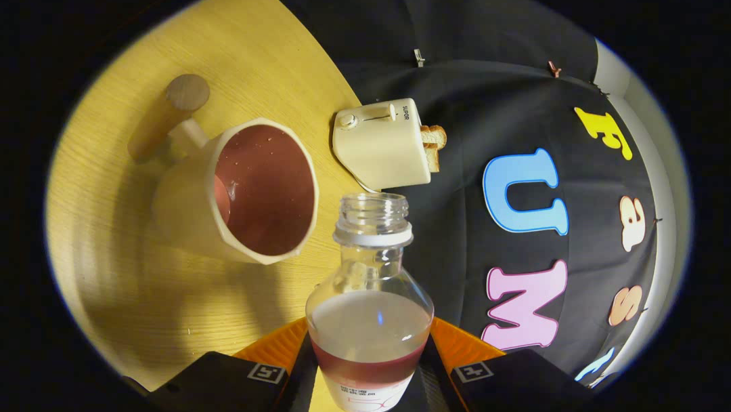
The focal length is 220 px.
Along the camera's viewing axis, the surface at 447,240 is 623 millimeters out.
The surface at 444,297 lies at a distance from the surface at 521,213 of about 381 millimeters.
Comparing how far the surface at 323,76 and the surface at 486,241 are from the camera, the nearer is the surface at 323,76.
